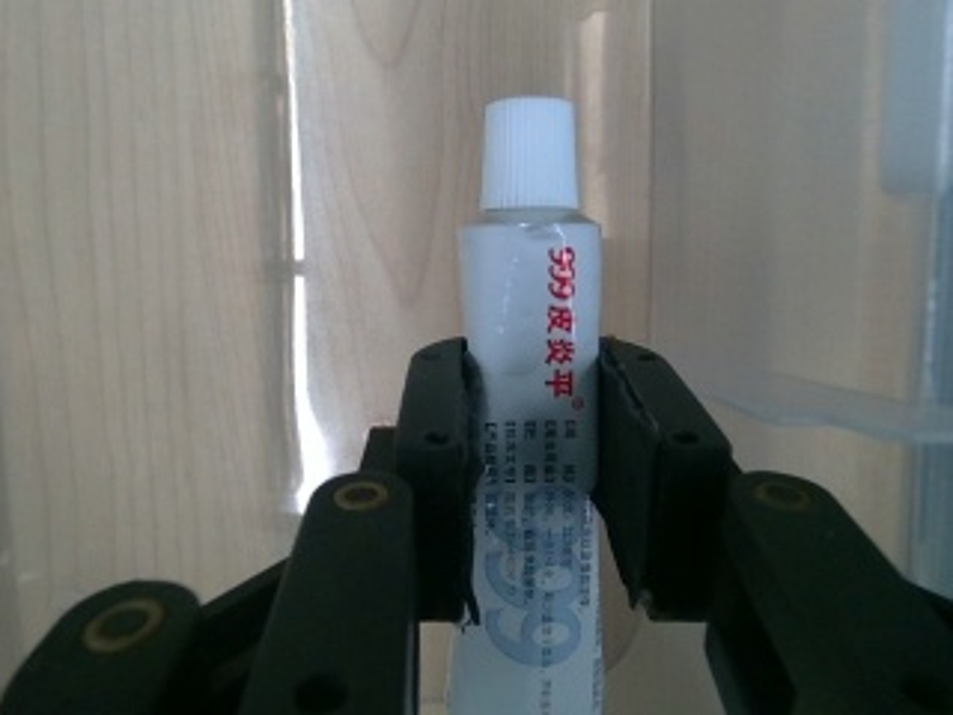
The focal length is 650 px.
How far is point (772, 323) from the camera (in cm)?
16.0
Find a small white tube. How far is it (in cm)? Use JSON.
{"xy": [528, 668], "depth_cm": 9.3}
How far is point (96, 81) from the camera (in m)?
0.15
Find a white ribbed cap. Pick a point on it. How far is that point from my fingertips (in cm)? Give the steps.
Where the fingertips would meet: pixel (523, 394), depth ≈ 11.2 cm
White ribbed cap: pixel (528, 159), depth ≈ 9.3 cm
Forward = object depth - fingertip depth = 9.3 - 11.2 = -1.9 cm
Right of the fingertips ≈ -0.1 cm
Down from the fingertips ≈ -3.5 cm
Total distance = √(forward² + right² + down²) = √((-1.9)² + (-0.1)² + (-3.5)²) = 4.0 cm
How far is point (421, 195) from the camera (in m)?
0.15
